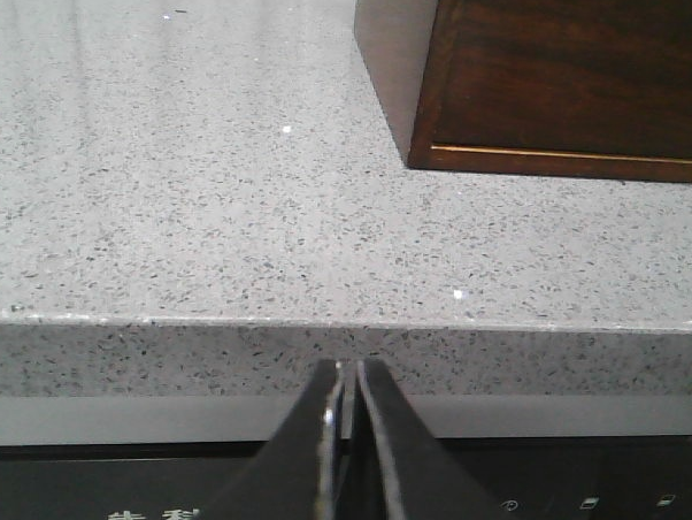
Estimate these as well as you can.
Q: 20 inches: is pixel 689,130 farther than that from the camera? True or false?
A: False.
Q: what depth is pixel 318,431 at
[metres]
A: 0.082 metres.
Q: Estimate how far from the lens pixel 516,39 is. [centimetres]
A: 26.1 centimetres.
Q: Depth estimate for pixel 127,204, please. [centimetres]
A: 24.6 centimetres.
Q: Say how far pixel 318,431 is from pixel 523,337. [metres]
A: 0.150 metres.
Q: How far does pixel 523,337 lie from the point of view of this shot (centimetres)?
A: 21.4 centimetres.
